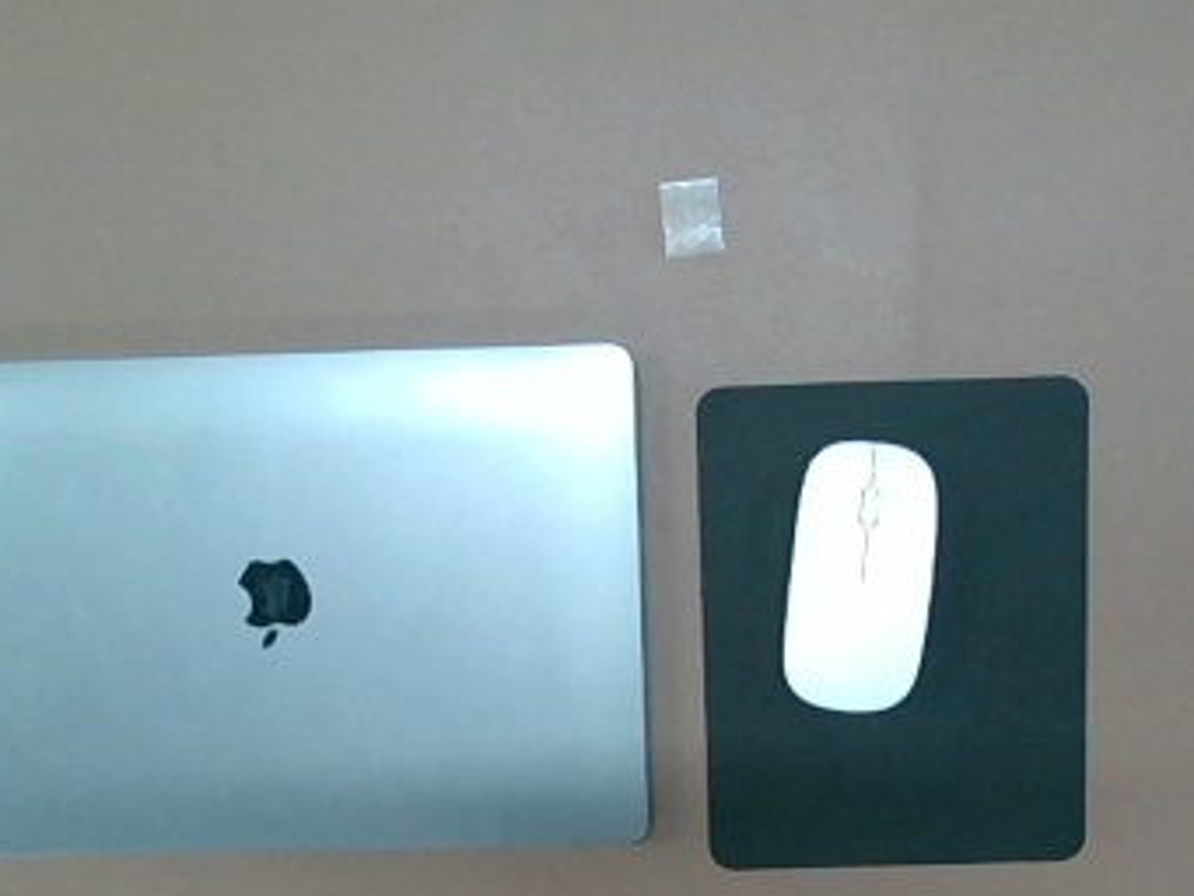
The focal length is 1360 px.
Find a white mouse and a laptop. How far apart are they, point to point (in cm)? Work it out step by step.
White mouse: pixel (866, 537), depth: about 56.9 cm
Laptop: pixel (267, 603), depth: about 56.9 cm
Offset in the image plane: about 25.2 cm
Depth offset = 56.9 - 56.9 = 0.0 cm
Distance = sqrt(offset in the image plane^2 + depth offset^2) = sqrt(25.2^2 + 0.0^2) = 25.2 cm
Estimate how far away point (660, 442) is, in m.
0.568
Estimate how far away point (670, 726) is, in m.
0.584
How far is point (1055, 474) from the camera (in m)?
0.565
